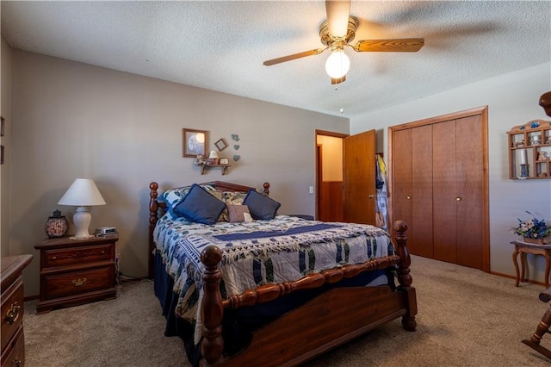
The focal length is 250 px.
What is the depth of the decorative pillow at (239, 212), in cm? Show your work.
Opposite edges: (227, 211), (249, 211)
Actual size ≈ 24.9 cm
Size in pixels = 249 − 227 = 22 px
Depth = focal length × actual size / size in pixels = 250 × 24.9 / 22 = 283.0 cm
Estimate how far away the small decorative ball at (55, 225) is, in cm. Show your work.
Opposite edges: (56, 209), (56, 238)
Actual size ≈ 27.2 cm
Size in pixels = 238 − 209 = 29 px
Depth = focal length × actual size / size in pixels = 250 × 27.2 / 29 = 234.5 cm
